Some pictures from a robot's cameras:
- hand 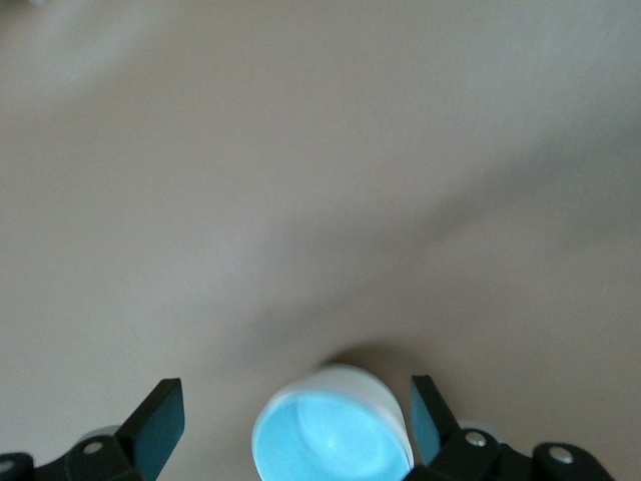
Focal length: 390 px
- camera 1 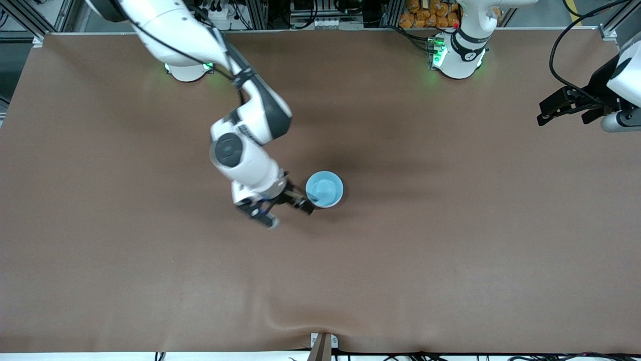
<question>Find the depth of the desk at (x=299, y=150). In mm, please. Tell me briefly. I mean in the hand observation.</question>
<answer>The scene depth at the desk at (x=299, y=150) is 288 millimetres.</answer>
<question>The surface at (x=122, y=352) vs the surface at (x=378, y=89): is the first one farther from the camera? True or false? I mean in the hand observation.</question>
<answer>True</answer>
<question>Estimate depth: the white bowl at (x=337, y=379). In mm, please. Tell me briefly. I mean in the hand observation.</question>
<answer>The white bowl at (x=337, y=379) sits 299 millimetres from the camera.</answer>
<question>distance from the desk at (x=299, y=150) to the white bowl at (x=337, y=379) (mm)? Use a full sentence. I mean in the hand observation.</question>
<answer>From the desk at (x=299, y=150) to the white bowl at (x=337, y=379) it is 176 millimetres.</answer>
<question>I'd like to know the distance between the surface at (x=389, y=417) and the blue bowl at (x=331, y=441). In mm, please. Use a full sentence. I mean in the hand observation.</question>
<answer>Measured point to point, the surface at (x=389, y=417) and the blue bowl at (x=331, y=441) are 57 millimetres apart.</answer>
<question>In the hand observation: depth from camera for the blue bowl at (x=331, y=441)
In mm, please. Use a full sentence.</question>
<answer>Measured from the camera, the blue bowl at (x=331, y=441) is 300 millimetres away.</answer>
